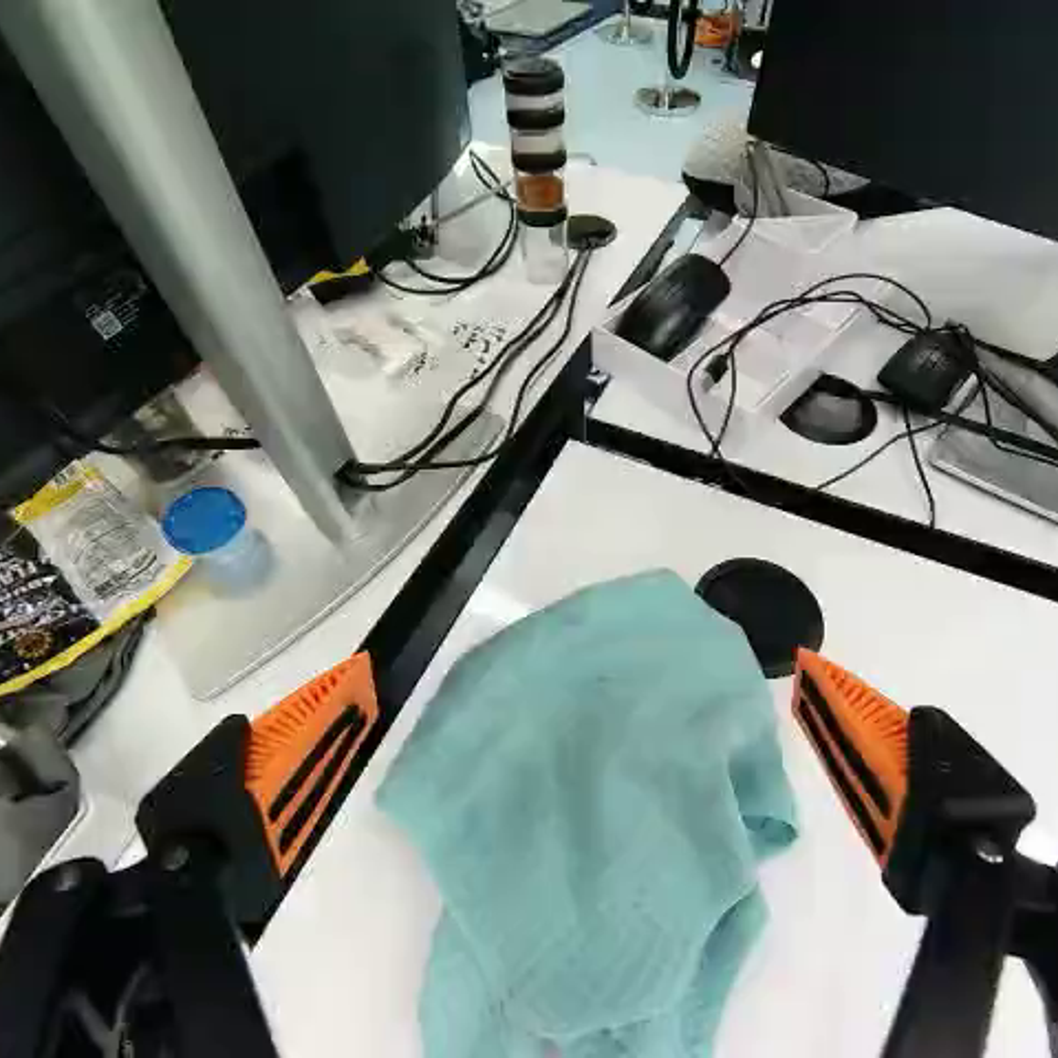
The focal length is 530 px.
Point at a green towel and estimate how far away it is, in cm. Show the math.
Location: (589, 792)
Edge pixels: (427, 861), (789, 792)
Apparent size = √((789 − 427)² + (861 − 792)²) = 369 px
True size ≈ 19.1 cm
Distance from the camera = focal length × true size ÷ apparent size = 530 × 19.1 ÷ 369 = 27.4 cm
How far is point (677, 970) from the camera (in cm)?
22.9
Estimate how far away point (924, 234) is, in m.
0.464
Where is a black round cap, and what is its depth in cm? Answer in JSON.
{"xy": [754, 594], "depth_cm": 36.7}
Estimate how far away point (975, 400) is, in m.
0.452
